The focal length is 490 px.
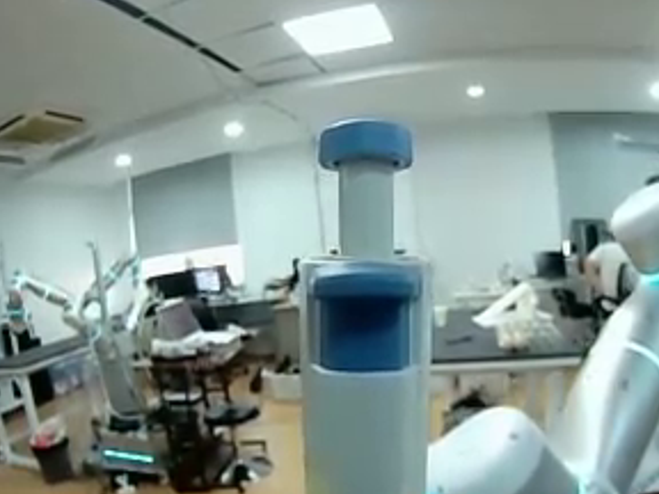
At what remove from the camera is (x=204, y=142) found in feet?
16.919

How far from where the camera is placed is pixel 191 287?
5.638 metres

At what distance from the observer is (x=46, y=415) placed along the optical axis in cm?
389.1

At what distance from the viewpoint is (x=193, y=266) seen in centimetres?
584.2

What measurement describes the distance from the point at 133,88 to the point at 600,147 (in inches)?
184.36

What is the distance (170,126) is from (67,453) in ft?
9.768

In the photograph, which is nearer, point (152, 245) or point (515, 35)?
point (515, 35)

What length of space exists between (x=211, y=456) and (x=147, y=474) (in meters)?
0.425

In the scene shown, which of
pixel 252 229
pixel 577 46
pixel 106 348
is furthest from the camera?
pixel 252 229

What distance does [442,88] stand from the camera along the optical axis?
4.097m

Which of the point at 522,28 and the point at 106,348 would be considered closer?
the point at 106,348

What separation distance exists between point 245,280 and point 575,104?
4.209 m

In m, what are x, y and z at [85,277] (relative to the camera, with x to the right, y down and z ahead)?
(-2.974, 0.272, 5.414)

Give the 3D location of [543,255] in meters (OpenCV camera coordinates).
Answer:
(2.180, 0.028, 4.659)

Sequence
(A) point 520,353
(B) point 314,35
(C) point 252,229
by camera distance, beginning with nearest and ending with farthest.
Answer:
(A) point 520,353
(B) point 314,35
(C) point 252,229

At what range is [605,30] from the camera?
285.1 cm

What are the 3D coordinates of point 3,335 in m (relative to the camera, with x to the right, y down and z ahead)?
(-3.451, 0.756, 4.232)

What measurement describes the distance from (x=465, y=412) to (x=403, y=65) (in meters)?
2.628

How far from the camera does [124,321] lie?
3.036m

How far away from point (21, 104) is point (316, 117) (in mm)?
2808

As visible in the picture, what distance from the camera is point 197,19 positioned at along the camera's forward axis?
2.579m

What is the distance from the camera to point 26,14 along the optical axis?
6.440 feet

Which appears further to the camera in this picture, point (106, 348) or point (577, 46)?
point (577, 46)
